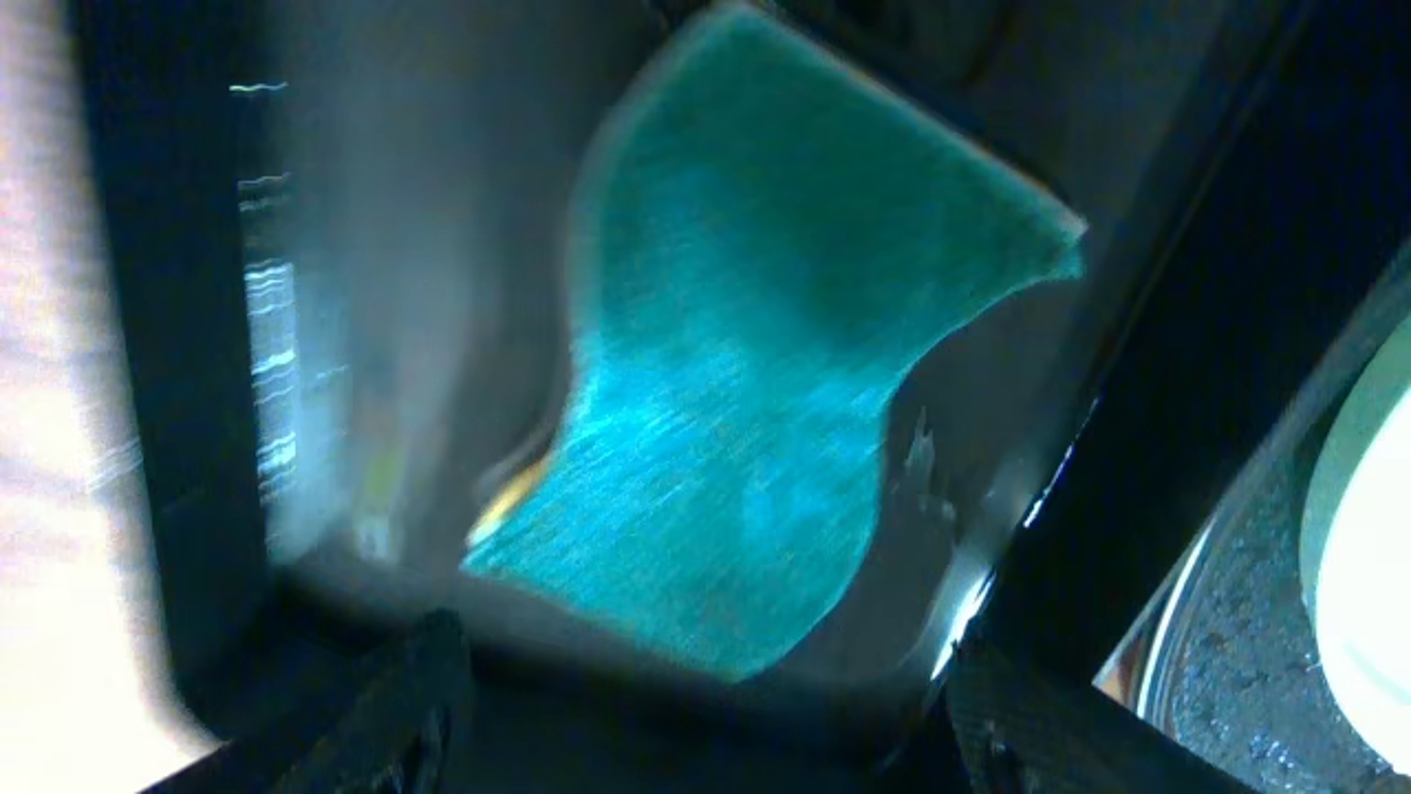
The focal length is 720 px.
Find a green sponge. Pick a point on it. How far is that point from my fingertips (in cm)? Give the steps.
Where the fingertips would meet: pixel (705, 651), depth ≈ 9.5 cm
Green sponge: pixel (805, 230), depth ≈ 11.4 cm
Forward = object depth - fingertip depth = 11.4 - 9.5 = 1.9 cm
Right of the fingertips ≈ 1.6 cm
Down from the fingertips ≈ -6.0 cm
Distance = sqrt(forward^2 + right^2 + down^2) = sqrt(1.9^2 + 1.6^2 + (-6.0)^2) = 6.5 cm
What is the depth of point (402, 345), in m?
0.161
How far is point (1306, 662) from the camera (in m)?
0.179
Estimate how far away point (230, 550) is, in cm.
16.8
